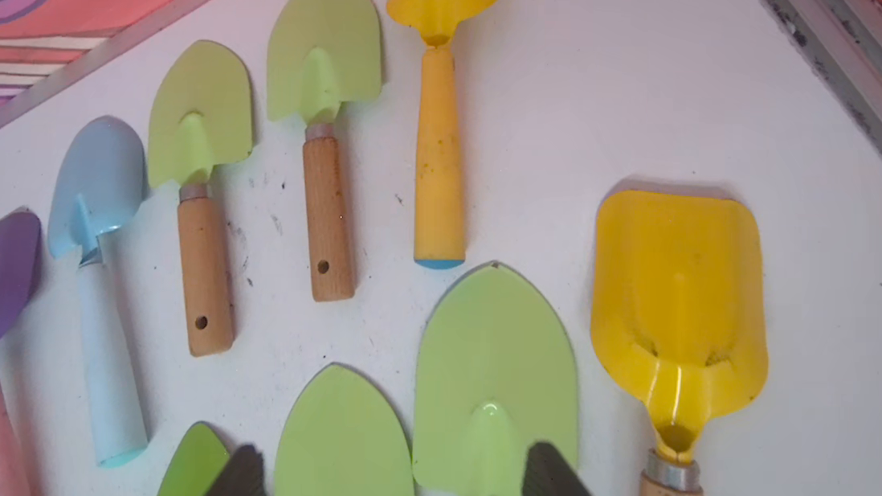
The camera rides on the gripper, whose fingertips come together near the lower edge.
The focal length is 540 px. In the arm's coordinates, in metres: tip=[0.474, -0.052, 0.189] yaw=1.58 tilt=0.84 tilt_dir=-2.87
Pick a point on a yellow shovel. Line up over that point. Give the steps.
Yellow shovel: at (677, 305)
Where the gripper would land: (491, 413)
Error right in the image ≈ 0.080 m
Error up in the image ≈ 0.041 m
Image right, in the arm's axes = (cos(yaw), sin(yaw)) = (cos(1.58), sin(1.58)) = (-0.009, 1.000)
Image up, in the arm's axes = (-sin(yaw), cos(yaw)) = (-1.000, -0.009)
Move = error right × image right + error up × image up = 0.080 × (-0.009, 1.000) + 0.041 × (-1.000, -0.009) = (-0.042, 0.080) m
Goal = tip + move = (0.474, -0.052) + (-0.042, 0.080) = (0.432, 0.028) m
Length of the move = √((-0.042)² + 0.080²) = 0.090 m
Lined up to begin with (within 0.02 m)? 0.090 ≥ 0.02, so no
